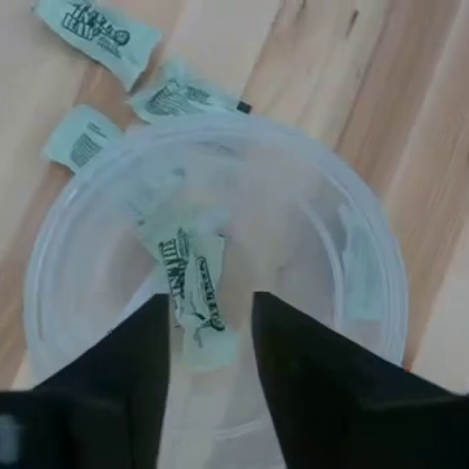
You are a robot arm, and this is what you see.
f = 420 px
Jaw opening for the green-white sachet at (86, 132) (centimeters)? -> 3.1cm
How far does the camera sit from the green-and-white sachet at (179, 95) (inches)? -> 7.9in
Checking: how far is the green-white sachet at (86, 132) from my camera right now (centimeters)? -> 19.6cm
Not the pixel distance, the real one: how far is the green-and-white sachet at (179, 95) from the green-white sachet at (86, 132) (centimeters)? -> 4.7cm
